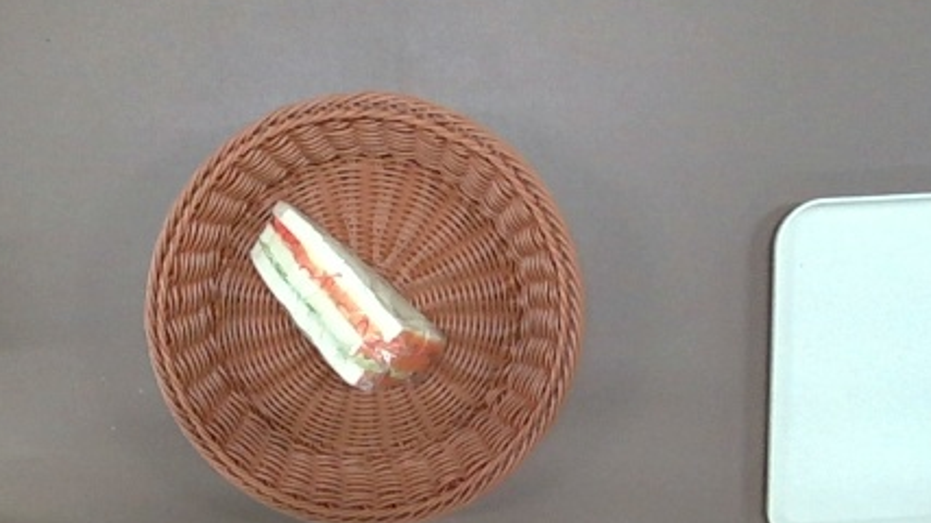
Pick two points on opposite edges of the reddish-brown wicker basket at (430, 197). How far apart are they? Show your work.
True span: about 29.1 cm
Opposite edges: (147, 310), (581, 310)
Apparent span = 581 - 147 = 434 px
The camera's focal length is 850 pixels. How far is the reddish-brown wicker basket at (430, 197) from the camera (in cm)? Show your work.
Distance from the camera = focal length * true span / apparent span = 850 * 29.1 / 434 = 57.0 cm
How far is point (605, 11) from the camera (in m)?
0.588
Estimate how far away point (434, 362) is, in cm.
61.4
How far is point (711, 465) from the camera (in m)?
0.645
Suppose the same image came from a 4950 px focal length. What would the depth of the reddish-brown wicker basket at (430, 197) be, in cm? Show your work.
Distance from the camera = focal length * true span / apparent span = 4950 * 29.1 / 434 = 331.9 cm
